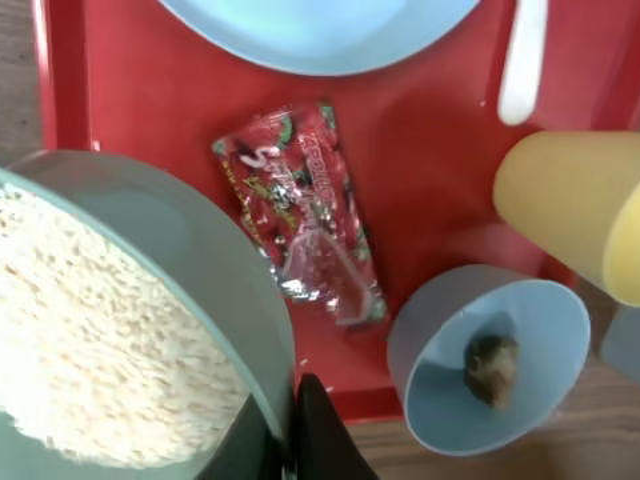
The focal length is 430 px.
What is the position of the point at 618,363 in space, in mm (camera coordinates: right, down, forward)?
(227, 94, 342)

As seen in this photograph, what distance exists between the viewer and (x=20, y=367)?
109 millimetres

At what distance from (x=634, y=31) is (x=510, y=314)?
0.17 m

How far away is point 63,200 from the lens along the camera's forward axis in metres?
0.06

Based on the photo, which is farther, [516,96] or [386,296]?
[386,296]

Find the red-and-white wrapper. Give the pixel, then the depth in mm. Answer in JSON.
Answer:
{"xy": [306, 212], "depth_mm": 215}

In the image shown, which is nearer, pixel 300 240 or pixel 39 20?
pixel 39 20

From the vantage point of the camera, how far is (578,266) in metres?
0.20

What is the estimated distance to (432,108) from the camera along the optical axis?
8.80 inches

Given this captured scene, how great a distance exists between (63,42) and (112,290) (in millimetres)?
114

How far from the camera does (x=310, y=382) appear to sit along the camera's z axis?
85mm

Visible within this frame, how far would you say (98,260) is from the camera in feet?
0.33

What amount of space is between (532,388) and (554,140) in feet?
0.51

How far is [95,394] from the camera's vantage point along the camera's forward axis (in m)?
0.11

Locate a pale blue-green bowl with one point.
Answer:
(132, 200)

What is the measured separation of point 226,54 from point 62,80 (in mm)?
66

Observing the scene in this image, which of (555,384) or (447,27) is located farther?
(555,384)

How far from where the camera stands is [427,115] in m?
0.22

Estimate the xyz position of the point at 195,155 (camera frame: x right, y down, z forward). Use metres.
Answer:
(-0.057, -0.039, 0.195)
